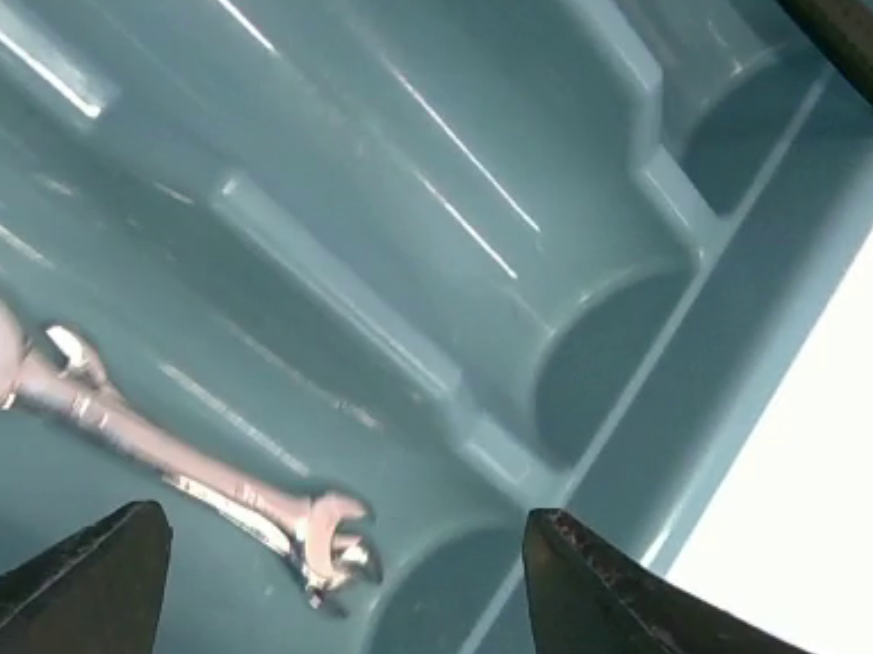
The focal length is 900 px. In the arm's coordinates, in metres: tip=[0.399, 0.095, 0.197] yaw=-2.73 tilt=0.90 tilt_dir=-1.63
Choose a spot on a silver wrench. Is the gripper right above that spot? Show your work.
Silver wrench: at (7, 374)
Where the gripper would land: (123, 428)
Gap right in the image ≈ -0.035 m
Gap up in the image ≈ 0.018 m
Image right, in the arm's axes = (cos(yaw), sin(yaw)) = (cos(-2.73), sin(-2.73)) = (-0.916, -0.400)
Image up, in the arm's axes = (-sin(yaw), cos(yaw)) = (0.400, -0.916)
Move = gap right × image right + gap up × image up = -0.035 × (-0.916, -0.400) + 0.018 × (0.400, -0.916) = (0.039, -0.002) m
New position = tip + move = (0.399, 0.095) + (0.039, -0.002) = (0.438, 0.093) m
Distance to move = √(0.039² + (-0.002)²) = 0.039 m
Lined up (within 0.02 m)? 0.039 ≥ 0.02, so no
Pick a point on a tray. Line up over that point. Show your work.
Tray: at (431, 181)
Where the gripper would land: (123, 428)
Gap right in the image ≈ 0.112 m
Gap up in the image ≈ 0.086 m
Image right, in the arm's axes = (cos(yaw), sin(yaw)) = (cos(-2.73), sin(-2.73)) = (-0.916, -0.400)
Image up, in the arm's axes = (-sin(yaw), cos(yaw)) = (0.400, -0.916)
Move = gap right × image right + gap up × image up = 0.112 × (-0.916, -0.400) + 0.086 × (0.400, -0.916) = (-0.068, -0.124) m
New position = tip + move = (0.399, 0.095) + (-0.068, -0.124) = (0.331, -0.029) m
Distance to move = √((-0.068)² + (-0.124)²) = 0.141 m
Lined up already (within 0.02 m)? 0.141 ≥ 0.02, so no
